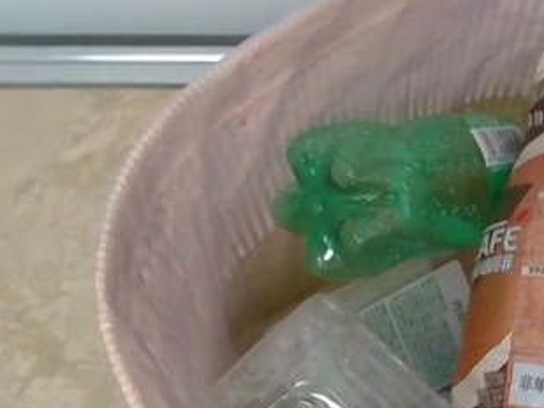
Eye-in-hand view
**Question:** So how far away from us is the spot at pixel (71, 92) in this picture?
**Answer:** approximately 60.2 centimeters

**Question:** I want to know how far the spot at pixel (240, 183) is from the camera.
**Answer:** approximately 25.5 centimeters

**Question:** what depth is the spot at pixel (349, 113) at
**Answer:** approximately 27.2 centimeters

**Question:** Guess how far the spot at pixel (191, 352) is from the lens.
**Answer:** approximately 23.1 centimeters

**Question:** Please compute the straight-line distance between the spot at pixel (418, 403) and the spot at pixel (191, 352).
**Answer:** approximately 7.5 centimeters

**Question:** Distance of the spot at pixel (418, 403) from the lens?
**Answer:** approximately 21.5 centimeters

